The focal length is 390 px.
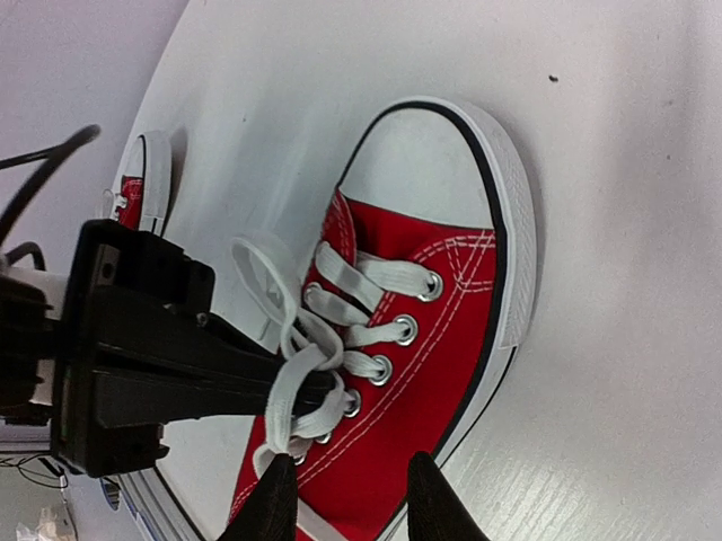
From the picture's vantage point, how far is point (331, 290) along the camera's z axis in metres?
0.143

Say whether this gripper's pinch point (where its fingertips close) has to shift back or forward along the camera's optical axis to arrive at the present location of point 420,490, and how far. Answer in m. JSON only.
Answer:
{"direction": "back", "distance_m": 0.020}

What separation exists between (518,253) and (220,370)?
4.02 inches

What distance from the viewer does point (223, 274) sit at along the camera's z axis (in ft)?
0.880

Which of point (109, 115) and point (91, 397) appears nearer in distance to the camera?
point (91, 397)

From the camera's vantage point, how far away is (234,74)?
1.023ft

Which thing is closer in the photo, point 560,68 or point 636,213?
point 636,213

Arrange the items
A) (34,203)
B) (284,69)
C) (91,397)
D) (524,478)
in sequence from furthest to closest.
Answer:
(34,203), (284,69), (524,478), (91,397)

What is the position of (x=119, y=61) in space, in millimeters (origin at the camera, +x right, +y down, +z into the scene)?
(-349, -313, 449)

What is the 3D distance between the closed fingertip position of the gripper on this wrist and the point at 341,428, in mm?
32

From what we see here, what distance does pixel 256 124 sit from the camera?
27.2 centimetres

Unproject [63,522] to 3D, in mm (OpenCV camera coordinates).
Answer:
(-600, 521, 531)

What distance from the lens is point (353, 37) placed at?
0.727 feet

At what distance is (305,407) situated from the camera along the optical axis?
11.9 cm

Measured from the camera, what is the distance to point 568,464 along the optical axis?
120 millimetres

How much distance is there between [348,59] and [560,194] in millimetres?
159

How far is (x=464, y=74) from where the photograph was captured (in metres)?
0.170

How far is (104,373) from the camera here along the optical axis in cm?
10.9

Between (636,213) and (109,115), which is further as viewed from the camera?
(109,115)

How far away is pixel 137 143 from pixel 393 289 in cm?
32.4

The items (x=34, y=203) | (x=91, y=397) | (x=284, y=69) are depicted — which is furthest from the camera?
(x=34, y=203)

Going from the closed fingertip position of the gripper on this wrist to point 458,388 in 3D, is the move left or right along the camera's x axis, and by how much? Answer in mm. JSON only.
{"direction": "right", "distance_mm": 33}

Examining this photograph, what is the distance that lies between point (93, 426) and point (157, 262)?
7.3 cm

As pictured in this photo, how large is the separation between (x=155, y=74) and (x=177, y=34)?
70 millimetres

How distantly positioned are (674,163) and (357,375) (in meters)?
0.143

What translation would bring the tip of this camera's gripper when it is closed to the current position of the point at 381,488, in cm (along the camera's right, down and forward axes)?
(0.8, 2.7, 3.1)

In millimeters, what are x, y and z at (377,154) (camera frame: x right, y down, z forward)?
(9, -43, 138)
